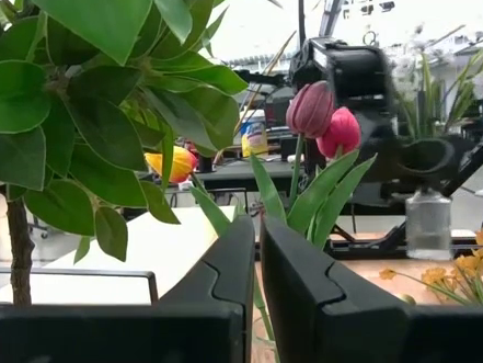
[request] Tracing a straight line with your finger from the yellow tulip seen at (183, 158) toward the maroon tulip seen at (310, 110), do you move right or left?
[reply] right
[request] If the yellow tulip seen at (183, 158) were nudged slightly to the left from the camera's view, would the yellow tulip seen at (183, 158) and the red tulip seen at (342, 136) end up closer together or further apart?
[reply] further apart
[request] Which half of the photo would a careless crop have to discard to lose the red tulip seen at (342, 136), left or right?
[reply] right
